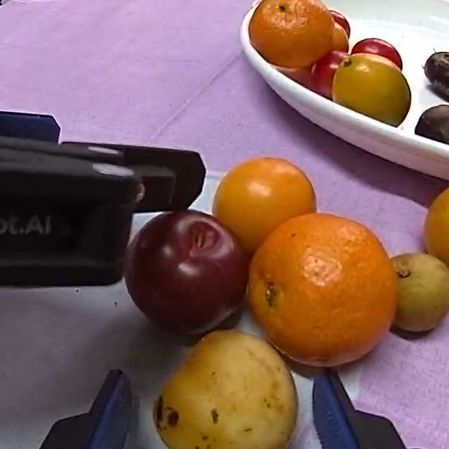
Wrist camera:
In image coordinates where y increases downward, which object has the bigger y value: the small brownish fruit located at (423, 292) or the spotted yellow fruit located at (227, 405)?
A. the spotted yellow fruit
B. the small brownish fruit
A
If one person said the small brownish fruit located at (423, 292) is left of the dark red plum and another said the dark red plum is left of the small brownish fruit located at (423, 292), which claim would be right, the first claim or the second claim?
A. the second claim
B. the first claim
A
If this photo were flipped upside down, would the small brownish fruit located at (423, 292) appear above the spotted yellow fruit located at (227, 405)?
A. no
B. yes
A
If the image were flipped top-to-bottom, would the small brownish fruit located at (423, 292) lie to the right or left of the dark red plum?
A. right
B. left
A
